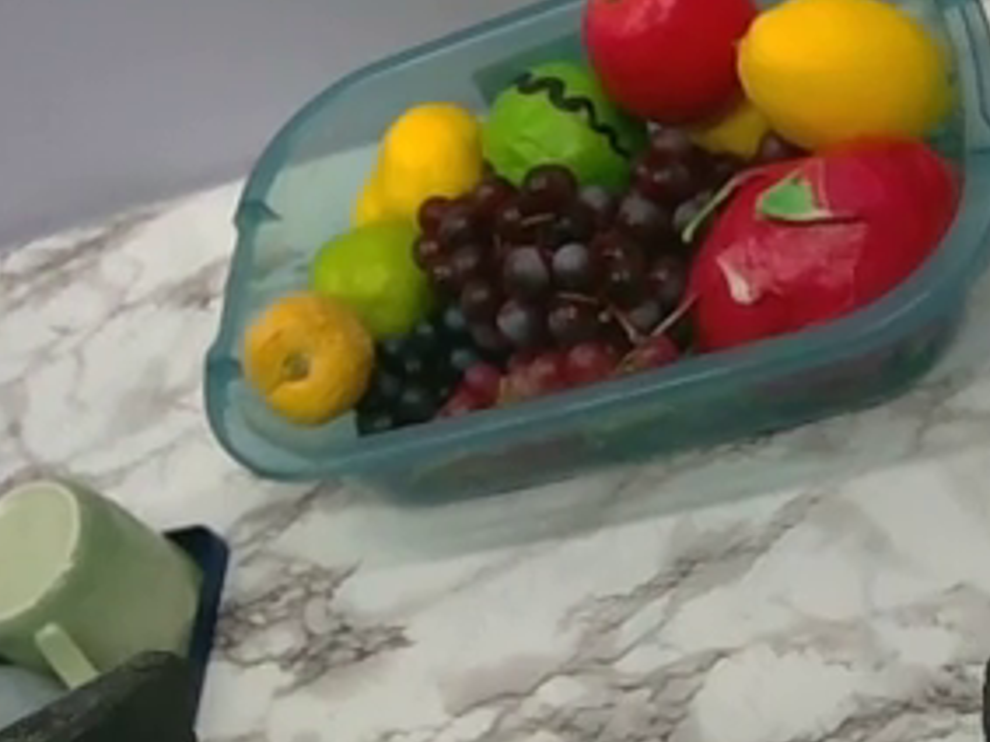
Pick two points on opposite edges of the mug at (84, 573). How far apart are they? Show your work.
Real size ≈ 8.0 cm
Endpoints: (36, 669), (118, 507)
Size in the image = √((118 - 36)² + (669 - 507)²) = 182 px
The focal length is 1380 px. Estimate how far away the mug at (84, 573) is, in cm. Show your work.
Distance = focal length · real size / size in the image = 1380 · 8.0 / 182 = 60.7 cm
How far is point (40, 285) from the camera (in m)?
0.87
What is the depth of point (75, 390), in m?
0.81
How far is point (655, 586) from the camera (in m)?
0.58
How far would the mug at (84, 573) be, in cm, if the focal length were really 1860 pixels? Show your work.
Distance = focal length · real size / size in the image = 1860 · 8.0 / 182 = 81.8 cm
